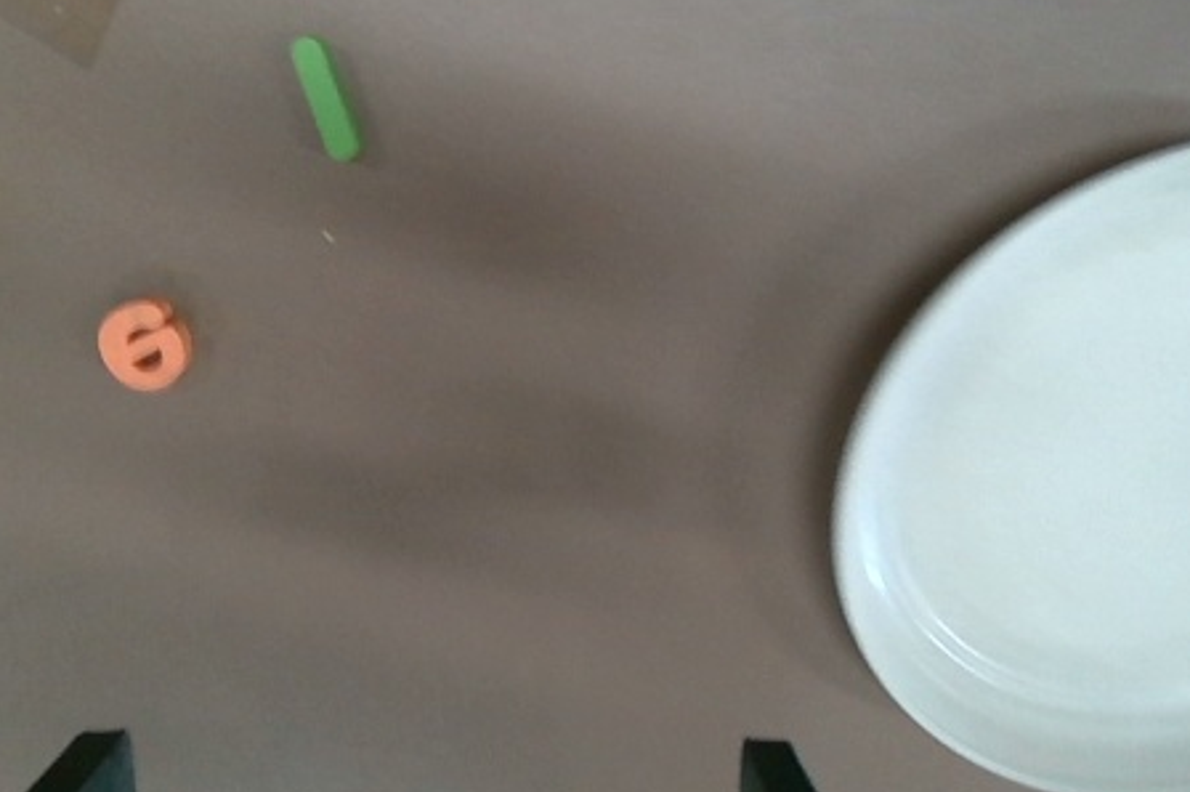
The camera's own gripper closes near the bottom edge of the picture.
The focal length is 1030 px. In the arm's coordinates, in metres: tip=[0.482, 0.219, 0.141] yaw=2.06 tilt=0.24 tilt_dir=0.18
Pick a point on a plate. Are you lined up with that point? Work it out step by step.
Plate: pixel (1095, 522)
Where the gripper would land: (508, 420)
Gap right in the image ≈ 0.172 m
Gap up in the image ≈ -0.027 m
Image right, in the arm's axes = (cos(yaw), sin(yaw)) = (cos(2.06), sin(2.06)) = (-0.470, 0.883)
Image up, in the arm's axes = (-sin(yaw), cos(yaw)) = (-0.883, -0.470)
Move = gap right × image right + gap up × image up = 0.172 × (-0.470, 0.883) + (-0.027) × (-0.883, -0.470) = (-0.057, 0.165) m
Goal = tip + move = (0.482, 0.219) + (-0.057, 0.165) = (0.425, 0.384) m
Distance to move = √((-0.057)² + 0.165²) = 0.175 m
Lined up (within 0.02 m)? 0.175 ≥ 0.02, so no
